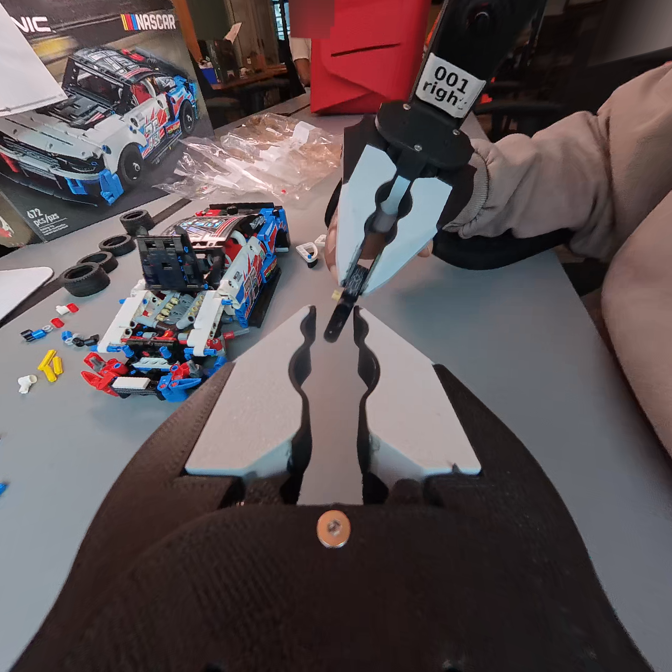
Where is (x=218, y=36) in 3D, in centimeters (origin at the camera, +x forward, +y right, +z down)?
(444.3, -185.6, -472.4)

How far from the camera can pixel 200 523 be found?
0.168 feet

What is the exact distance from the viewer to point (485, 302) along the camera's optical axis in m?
0.280

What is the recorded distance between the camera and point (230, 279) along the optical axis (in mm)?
255

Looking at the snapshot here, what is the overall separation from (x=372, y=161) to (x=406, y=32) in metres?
0.879

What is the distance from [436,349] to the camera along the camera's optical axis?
0.795 feet

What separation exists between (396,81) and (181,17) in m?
3.737

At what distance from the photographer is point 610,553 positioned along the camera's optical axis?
0.142 m

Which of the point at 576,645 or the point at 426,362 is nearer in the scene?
the point at 576,645

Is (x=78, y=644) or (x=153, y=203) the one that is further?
(x=153, y=203)

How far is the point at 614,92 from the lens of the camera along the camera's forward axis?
11.27 inches

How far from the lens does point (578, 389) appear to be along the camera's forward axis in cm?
20.7

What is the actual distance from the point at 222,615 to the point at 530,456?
0.225ft

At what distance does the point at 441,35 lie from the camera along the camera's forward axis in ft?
0.535

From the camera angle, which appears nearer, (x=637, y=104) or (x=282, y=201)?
(x=637, y=104)

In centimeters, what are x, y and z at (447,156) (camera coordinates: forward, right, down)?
(19.3, 7.6, -12.2)

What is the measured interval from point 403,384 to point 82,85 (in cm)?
65.1

